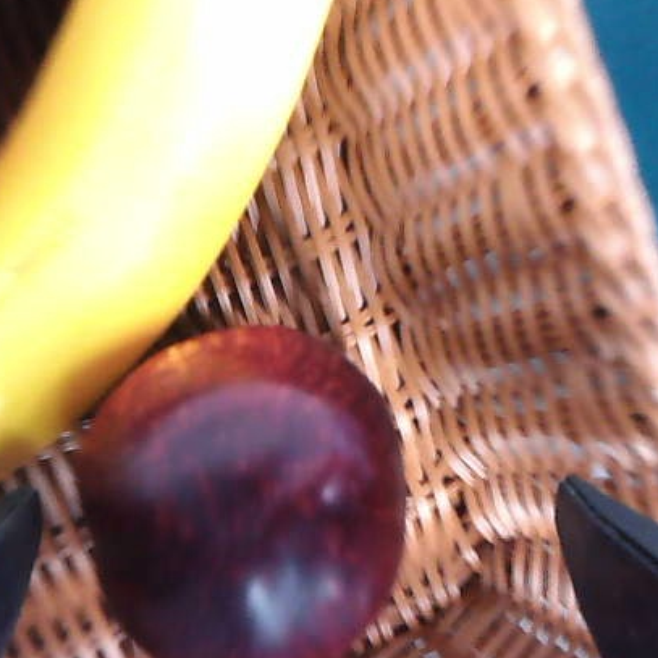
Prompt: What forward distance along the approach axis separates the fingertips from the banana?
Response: 11 millimeters

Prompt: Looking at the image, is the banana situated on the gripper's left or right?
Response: left

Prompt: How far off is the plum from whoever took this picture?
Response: 111 millimeters

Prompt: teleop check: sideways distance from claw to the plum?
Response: left by 10 millimeters

